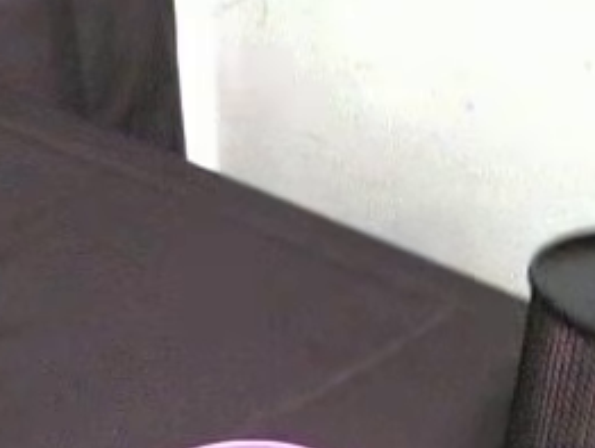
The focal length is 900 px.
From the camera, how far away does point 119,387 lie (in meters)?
0.406

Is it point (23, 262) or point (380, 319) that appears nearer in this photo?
point (380, 319)

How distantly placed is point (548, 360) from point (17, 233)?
371 millimetres

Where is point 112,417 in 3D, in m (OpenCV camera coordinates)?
(-0.082, 0.086, 0.386)

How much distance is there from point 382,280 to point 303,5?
1.665ft

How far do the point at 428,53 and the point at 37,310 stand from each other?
49.0 cm

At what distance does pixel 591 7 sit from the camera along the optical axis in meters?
0.712

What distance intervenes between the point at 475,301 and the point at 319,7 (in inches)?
20.29

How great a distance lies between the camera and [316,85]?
958 millimetres

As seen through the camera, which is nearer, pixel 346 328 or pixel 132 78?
pixel 346 328

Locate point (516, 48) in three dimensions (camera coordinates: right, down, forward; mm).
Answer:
(175, -140, 769)

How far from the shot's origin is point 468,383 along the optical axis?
0.414m

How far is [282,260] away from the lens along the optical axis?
52.7cm

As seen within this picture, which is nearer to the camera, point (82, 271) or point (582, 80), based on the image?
point (82, 271)

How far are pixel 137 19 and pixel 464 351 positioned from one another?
2.189ft

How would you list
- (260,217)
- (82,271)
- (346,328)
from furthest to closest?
1. (260,217)
2. (82,271)
3. (346,328)

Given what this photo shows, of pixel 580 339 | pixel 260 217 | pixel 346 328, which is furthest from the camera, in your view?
pixel 260 217

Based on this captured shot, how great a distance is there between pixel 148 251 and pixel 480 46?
39.1 centimetres

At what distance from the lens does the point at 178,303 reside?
18.91 inches

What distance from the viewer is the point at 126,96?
100.4cm

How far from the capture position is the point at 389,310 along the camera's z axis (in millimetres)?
474

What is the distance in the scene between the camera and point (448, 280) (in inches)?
19.75

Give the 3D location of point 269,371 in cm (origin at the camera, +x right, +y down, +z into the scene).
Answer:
(-1.4, 7.0, 42.2)
